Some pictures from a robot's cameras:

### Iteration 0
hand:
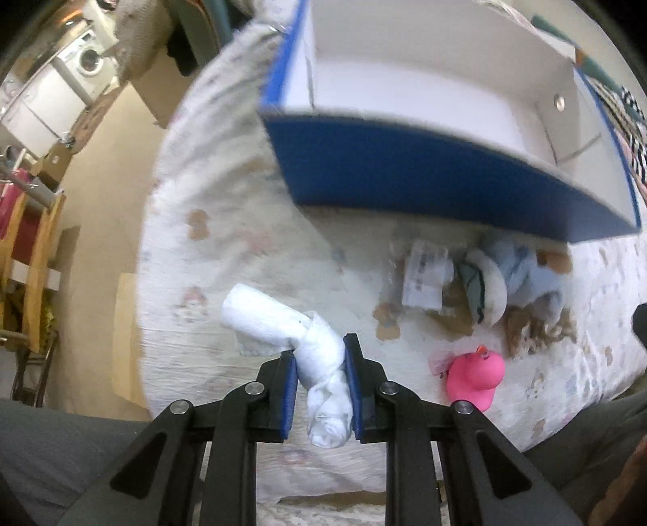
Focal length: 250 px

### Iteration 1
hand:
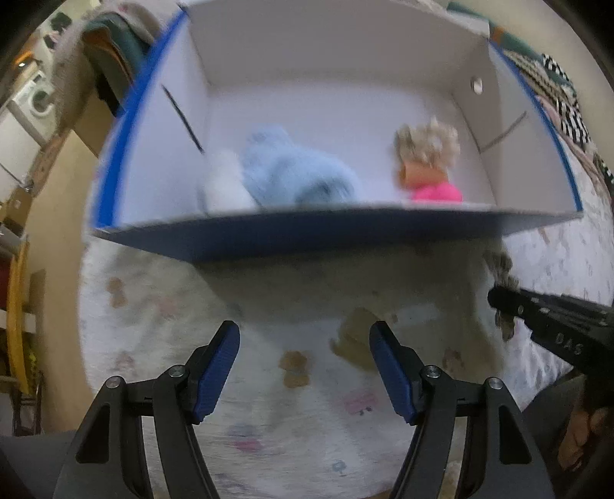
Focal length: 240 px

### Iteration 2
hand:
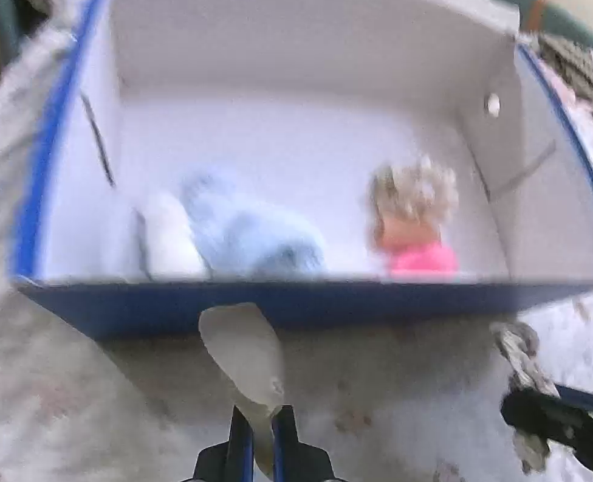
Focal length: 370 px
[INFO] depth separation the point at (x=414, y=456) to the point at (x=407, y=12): 6 centimetres.
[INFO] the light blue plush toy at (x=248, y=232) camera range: 16 centimetres.
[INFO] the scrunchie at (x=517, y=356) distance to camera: 15 centimetres.
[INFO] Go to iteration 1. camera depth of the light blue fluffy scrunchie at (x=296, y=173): 11 centimetres.
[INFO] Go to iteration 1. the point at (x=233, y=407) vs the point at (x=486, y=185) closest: The point at (x=233, y=407).
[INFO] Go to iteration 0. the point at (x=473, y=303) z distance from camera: 16 centimetres.
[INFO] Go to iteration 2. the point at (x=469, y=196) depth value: 32 centimetres.
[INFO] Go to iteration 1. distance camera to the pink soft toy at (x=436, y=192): 17 centimetres.
